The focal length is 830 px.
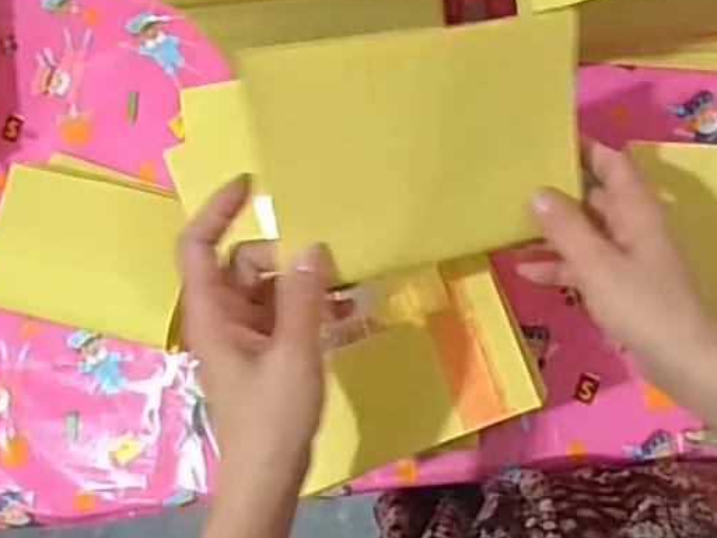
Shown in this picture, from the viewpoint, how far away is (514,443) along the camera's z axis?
607 mm

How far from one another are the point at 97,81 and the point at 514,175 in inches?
16.47

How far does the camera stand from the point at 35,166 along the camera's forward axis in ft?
2.179

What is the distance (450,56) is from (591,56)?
277 millimetres

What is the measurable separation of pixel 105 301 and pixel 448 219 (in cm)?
36.9

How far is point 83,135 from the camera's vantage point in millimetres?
697

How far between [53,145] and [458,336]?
38.8 centimetres

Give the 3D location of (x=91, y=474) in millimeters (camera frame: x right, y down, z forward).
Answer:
(-200, 157, 663)

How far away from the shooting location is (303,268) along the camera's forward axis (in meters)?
0.400

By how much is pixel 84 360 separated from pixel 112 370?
0.023 meters

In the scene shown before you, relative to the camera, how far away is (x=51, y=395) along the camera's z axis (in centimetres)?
67.4

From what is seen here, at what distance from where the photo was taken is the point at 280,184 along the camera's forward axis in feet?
1.305

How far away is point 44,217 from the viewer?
668mm

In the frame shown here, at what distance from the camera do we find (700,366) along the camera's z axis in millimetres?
362

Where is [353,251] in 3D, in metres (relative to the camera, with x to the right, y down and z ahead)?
(-0.001, -0.009, 0.410)

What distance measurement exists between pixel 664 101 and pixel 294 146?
350 mm

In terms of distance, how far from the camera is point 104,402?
0.668 metres

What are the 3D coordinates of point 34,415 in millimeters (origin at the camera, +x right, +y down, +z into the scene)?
(-248, 113, 678)
